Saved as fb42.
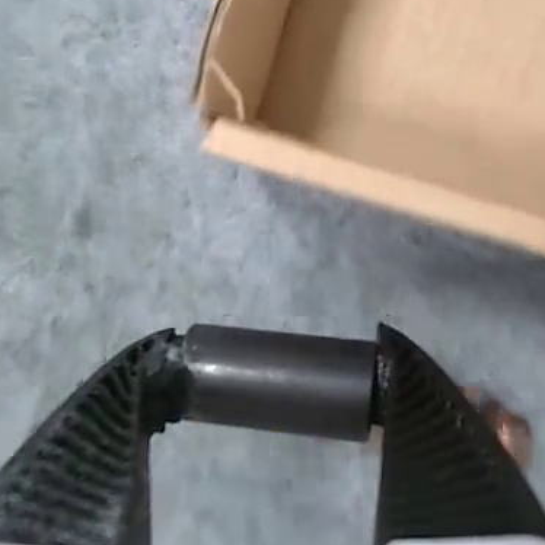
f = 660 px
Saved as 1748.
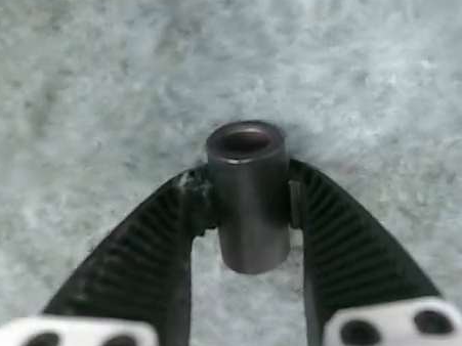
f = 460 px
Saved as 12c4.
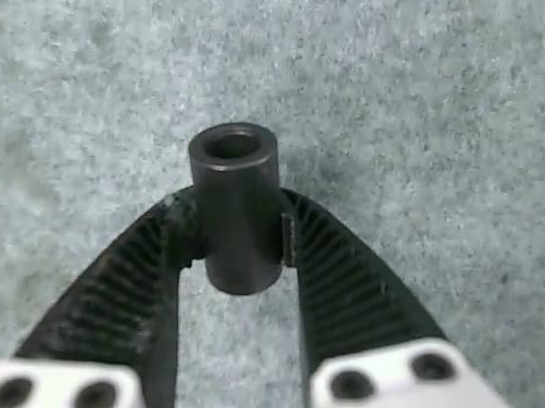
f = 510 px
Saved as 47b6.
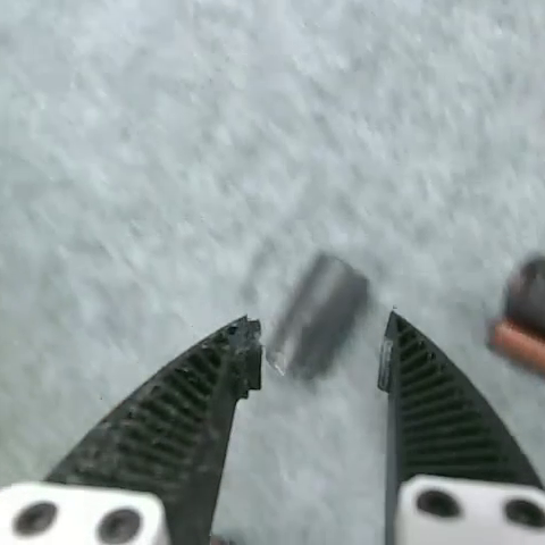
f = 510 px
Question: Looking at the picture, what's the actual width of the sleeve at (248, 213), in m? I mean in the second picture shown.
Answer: 0.017

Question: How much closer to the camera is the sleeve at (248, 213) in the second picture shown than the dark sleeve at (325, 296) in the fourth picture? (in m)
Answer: 0.037

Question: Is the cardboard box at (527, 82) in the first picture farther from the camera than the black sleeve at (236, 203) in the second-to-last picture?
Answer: yes

